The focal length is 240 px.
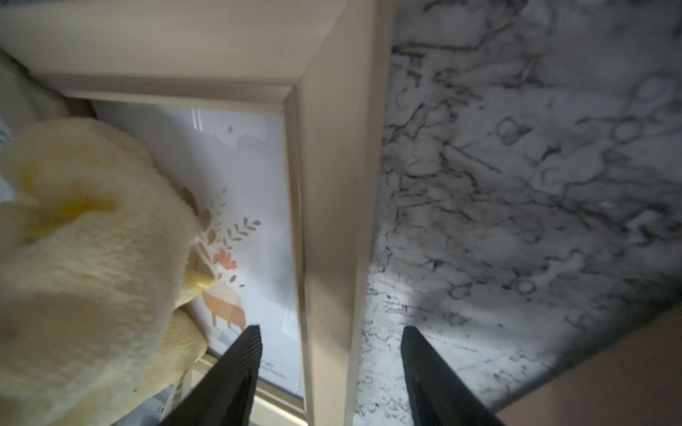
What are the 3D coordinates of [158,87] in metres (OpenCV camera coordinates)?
(-0.053, -0.035, 0.073)

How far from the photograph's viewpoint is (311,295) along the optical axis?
9.2cm

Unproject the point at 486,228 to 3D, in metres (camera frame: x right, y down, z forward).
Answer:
(0.046, 0.005, 0.072)

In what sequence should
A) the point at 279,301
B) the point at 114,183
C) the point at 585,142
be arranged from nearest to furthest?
the point at 585,142 < the point at 114,183 < the point at 279,301

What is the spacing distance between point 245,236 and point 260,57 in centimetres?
6.8

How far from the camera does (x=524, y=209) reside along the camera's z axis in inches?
2.59

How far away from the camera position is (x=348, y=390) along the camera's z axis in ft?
0.400

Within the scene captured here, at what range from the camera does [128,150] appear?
9.0cm

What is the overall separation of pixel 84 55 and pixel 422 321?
5.80 inches

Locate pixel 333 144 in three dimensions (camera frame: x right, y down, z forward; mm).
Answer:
(0, -15, 61)

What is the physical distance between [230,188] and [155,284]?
0.128 feet

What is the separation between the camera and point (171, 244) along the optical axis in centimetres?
8.4

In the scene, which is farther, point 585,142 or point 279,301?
point 279,301

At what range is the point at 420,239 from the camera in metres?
0.081

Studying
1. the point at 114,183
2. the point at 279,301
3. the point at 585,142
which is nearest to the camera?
the point at 585,142

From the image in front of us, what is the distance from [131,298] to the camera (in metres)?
0.071

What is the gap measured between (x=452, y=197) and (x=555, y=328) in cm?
5.5

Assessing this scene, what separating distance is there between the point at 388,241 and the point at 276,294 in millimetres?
64

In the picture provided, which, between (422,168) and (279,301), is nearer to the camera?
(422,168)

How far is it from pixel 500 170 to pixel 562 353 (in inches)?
2.65

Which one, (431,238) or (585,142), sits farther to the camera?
(431,238)

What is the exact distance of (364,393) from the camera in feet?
0.444

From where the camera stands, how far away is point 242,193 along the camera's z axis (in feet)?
0.311
